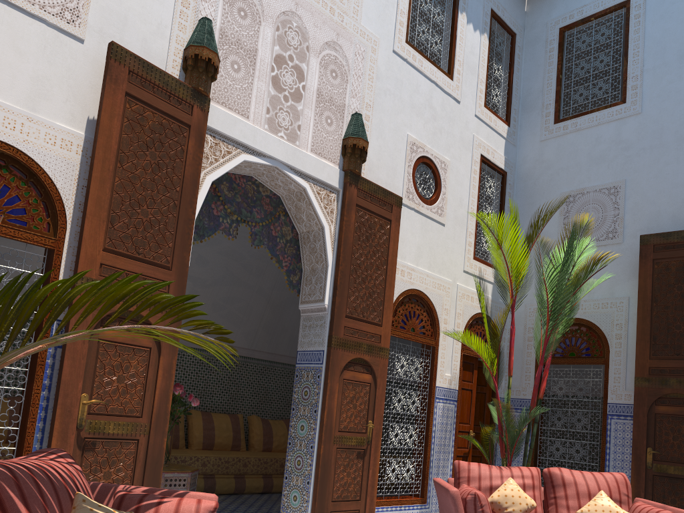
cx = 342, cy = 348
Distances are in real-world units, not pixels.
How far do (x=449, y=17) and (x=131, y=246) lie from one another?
3686 mm

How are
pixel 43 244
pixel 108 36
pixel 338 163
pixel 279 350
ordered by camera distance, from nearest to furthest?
1. pixel 43 244
2. pixel 108 36
3. pixel 338 163
4. pixel 279 350

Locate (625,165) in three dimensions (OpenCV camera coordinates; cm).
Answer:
(239, -155, 494)

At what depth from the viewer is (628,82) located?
5021 mm

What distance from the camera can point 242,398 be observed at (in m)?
6.17

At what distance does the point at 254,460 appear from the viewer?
543 centimetres

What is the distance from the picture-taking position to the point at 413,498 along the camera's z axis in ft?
14.8

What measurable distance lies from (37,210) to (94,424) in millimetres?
1005

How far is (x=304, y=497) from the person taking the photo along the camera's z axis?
12.4 ft

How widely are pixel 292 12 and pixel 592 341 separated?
341 centimetres

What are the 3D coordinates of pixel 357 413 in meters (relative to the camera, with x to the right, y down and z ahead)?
(0.11, 0.44, 3.99)

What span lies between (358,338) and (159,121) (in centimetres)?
181

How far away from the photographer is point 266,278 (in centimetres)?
640

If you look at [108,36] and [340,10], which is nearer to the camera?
[108,36]

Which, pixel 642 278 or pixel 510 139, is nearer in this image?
pixel 642 278

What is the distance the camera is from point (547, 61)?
5.61 metres

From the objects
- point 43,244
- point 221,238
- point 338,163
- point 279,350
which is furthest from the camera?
point 279,350

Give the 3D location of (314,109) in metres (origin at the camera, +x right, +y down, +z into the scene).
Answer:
(-0.18, -1.56, 3.81)

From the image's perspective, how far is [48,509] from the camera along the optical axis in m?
1.72

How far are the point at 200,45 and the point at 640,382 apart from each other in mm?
3816

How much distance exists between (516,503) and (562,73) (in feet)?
13.8

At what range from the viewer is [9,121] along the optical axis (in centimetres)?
254

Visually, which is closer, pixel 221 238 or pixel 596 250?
pixel 596 250
